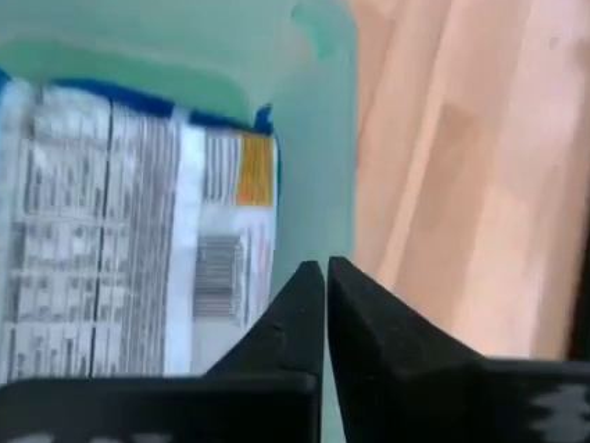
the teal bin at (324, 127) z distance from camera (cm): 22
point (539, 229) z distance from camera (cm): 29
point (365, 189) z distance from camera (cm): 23
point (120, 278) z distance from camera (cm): 16
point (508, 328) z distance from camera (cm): 27
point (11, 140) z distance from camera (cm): 15
